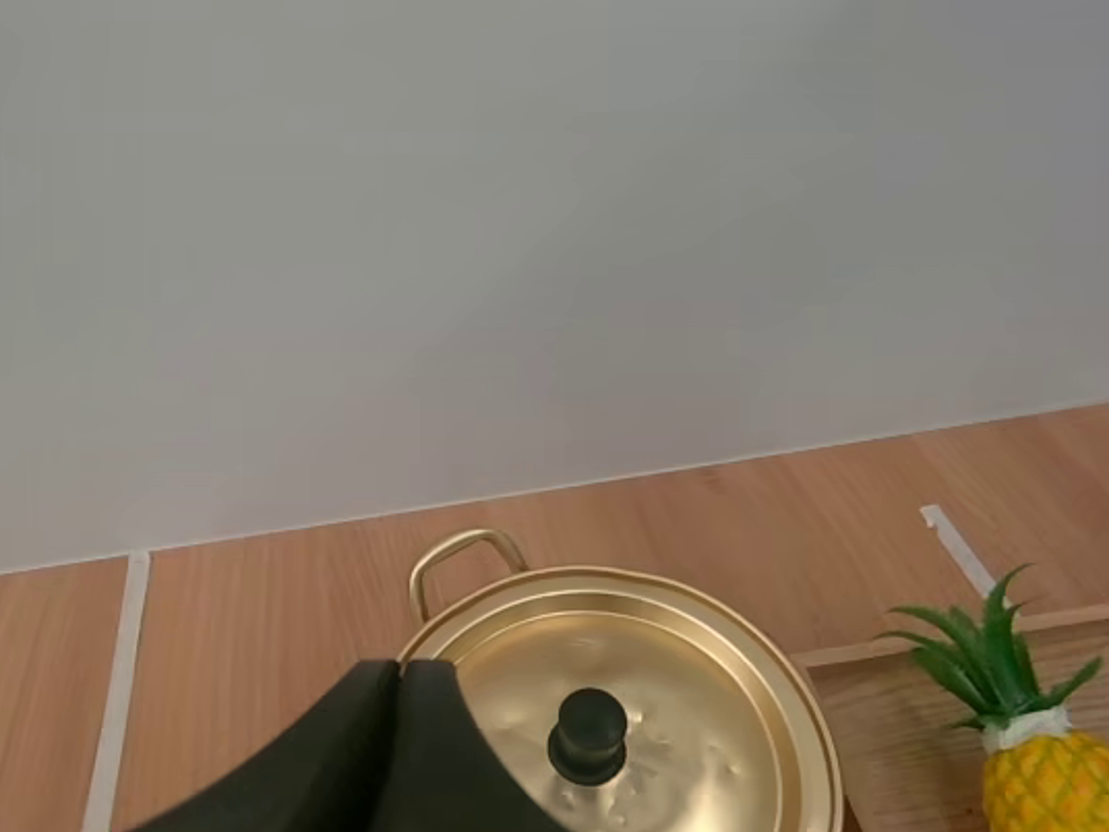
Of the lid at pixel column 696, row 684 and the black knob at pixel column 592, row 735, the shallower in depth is the black knob.
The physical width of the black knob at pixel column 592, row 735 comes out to 0.025 m.
